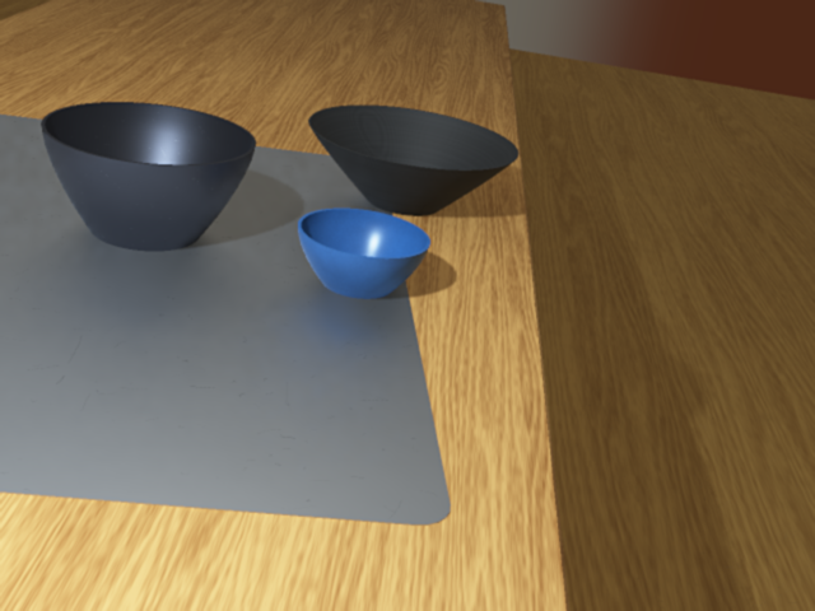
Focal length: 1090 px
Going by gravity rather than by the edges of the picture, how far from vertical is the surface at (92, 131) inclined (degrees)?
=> 20 degrees
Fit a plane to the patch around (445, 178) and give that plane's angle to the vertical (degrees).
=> 41 degrees
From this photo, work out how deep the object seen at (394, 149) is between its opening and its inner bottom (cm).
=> 5 cm
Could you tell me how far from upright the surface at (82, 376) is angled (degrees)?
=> 90 degrees
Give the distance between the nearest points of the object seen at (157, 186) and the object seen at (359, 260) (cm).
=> 5 cm
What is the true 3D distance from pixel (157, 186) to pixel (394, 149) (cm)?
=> 29 cm
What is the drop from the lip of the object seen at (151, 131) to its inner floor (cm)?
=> 6 cm
